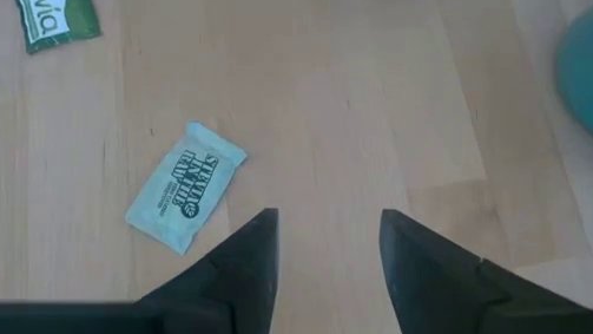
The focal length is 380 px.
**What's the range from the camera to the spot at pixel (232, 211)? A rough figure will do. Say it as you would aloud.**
One hundred eighty-seven millimetres

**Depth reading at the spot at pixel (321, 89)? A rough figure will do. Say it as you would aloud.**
Two hundred eleven millimetres

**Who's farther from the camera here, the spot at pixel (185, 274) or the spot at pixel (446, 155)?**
The spot at pixel (446, 155)

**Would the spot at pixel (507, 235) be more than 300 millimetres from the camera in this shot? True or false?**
False

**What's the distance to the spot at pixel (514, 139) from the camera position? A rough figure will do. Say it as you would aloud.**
Two hundred sixteen millimetres

